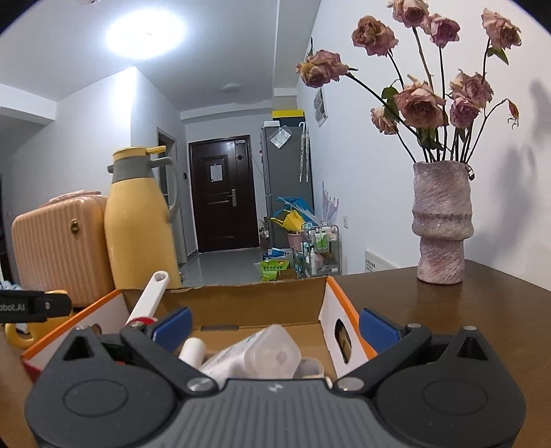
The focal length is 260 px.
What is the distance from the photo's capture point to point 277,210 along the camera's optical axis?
118.51 inches

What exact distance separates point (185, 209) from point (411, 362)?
4560mm

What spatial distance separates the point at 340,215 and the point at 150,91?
9.794 ft

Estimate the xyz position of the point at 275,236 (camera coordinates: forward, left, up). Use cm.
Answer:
(310.8, 0.0, -15.2)

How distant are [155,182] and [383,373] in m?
0.497

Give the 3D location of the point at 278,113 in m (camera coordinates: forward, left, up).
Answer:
(3.078, -0.034, 1.414)

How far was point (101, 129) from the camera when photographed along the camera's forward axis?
235.9 cm

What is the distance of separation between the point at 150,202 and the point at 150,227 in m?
0.047

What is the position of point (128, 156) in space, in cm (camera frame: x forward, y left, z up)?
(41.9, 27.7, 13.3)

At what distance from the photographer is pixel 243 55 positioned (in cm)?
268.9

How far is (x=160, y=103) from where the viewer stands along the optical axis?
326.6 cm

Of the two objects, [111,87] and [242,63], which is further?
[242,63]

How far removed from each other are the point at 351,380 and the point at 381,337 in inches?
2.17

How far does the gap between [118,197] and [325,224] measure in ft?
6.752

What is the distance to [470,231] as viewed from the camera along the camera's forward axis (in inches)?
15.52

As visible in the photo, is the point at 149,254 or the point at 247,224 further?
the point at 247,224

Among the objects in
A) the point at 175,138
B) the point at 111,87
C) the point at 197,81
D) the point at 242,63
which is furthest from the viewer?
the point at 175,138

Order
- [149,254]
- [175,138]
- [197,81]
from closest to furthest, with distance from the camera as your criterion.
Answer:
[149,254] < [197,81] < [175,138]

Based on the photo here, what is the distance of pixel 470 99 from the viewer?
0.963 feet

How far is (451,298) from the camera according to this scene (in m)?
0.359

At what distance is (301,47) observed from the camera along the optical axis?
7.688 ft

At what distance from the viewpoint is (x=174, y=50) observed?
2.266m
